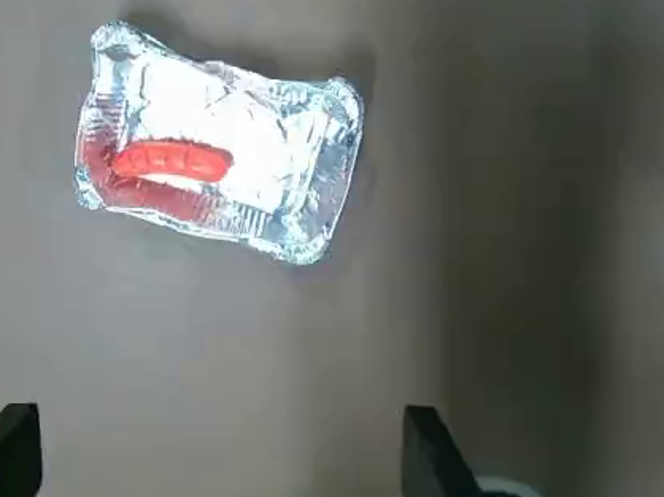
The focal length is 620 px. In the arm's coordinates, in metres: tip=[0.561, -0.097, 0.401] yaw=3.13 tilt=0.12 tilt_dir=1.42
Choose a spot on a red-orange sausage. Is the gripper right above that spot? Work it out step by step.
Red-orange sausage: pixel (200, 162)
Spot straight below the gripper: (263, 166)
Offset right in the picture ≈ -0.053 m
Offset up in the picture ≈ 0.004 m
Picture right, in the arm's axes = (cos(yaw), sin(yaw)) = (cos(3.13), sin(3.13)) = (-1.000, 0.012)
Picture up, in the arm's axes = (-sin(yaw), cos(yaw)) = (-0.012, -1.000)
Move = offset right × picture right + offset up × picture up = -0.053 × (-1.000, 0.012) + 0.004 × (-0.012, -1.000) = (0.053, -0.005) m
Goal = tip + move = (0.561, -0.097) + (0.053, -0.005) = (0.614, -0.102) m
Length of the move = √(0.053² + (-0.005)²) = 0.053 m
Lined up (within 0.02 m)? 0.053 ≥ 0.02, so no
